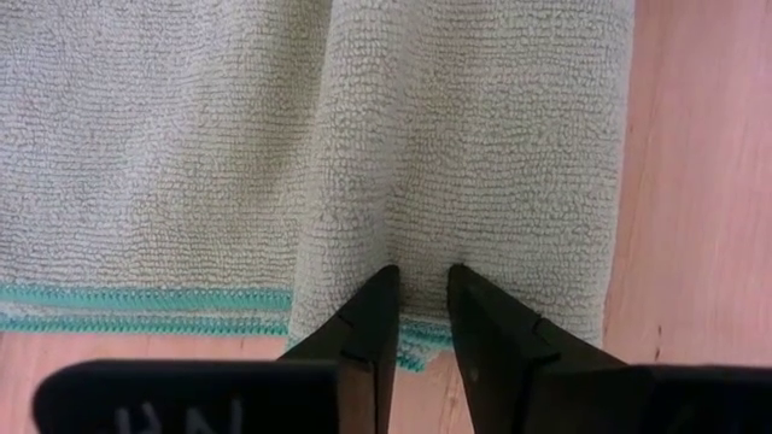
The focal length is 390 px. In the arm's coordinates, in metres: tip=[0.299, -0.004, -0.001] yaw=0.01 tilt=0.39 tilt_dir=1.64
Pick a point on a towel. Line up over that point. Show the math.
Towel: pixel (263, 146)
Spot straight below the gripper: (425, 289)
Error right in the image: about -0.047 m
Error up in the image: about 0.041 m
Image right, in the arm's axes = (cos(yaw), sin(yaw)) = (cos(0.01), sin(0.01)) = (1.000, 0.010)
Image up, in the arm's axes = (-sin(yaw), cos(yaw)) = (-0.010, 1.000)
Move = error right * image right + error up * image up = -0.047 * (1.000, 0.010) + 0.041 * (-0.010, 1.000) = (-0.047, 0.041) m
Target = tip + move = (0.299, -0.004) + (-0.047, 0.041) = (0.252, 0.037) m
Distance to move = sqrt((-0.047)^2 + 0.041^2) = 0.062 m
Lined up before moving (within 0.02 m)? 0.062 >= 0.02, so no
